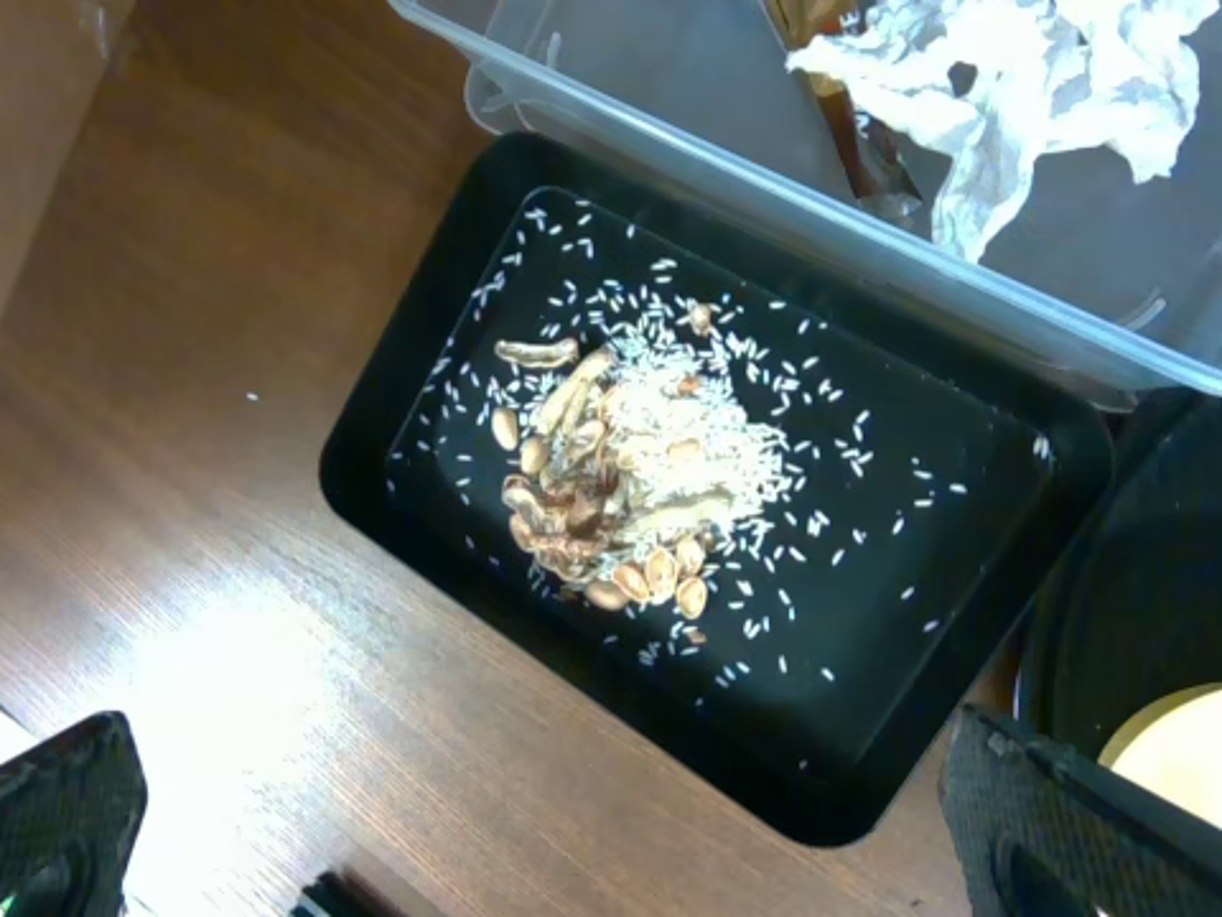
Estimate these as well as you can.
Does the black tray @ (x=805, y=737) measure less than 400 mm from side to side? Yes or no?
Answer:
Yes
